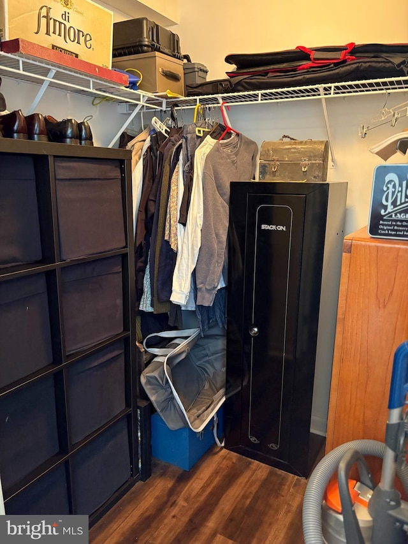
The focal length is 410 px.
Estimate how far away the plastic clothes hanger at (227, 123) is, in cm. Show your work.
Edge pixels: (223, 101), (221, 140)
Physical size ≈ 20.1 cm
Size in pixels = √((223 − 221)² + (140 − 101)²) = 39 px
Distance from the camera = focal length × physical size / size in pixels = 410 × 20.1 / 39 = 211.3 cm
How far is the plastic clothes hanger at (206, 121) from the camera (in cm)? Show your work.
Edge pixels: (198, 101), (203, 135)
Physical size ≈ 17.9 cm
Size in pixels = √((203 − 198)² + (135 − 101)²) = 34 px
Distance from the camera = focal length × physical size / size in pixels = 410 × 17.9 / 34 = 215.9 cm
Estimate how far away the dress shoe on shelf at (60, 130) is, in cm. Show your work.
Edge pixels: (46, 130), (78, 130)
Physical size ≈ 11.2 cm
Size in pixels = 78 − 46 = 32 px
Distance from the camera = focal length × physical size / size in pixels = 410 × 11.2 / 32 = 143.5 cm
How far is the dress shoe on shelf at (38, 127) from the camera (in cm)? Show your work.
Edge pixels: (34, 113), (39, 141)
Physical size ≈ 9.2 cm
Size in pixels = √((39 − 34)² + (141 − 113)²) = 28 px
Distance from the camera = focal length × physical size / size in pixels = 410 × 9.2 / 28 = 134.7 cm
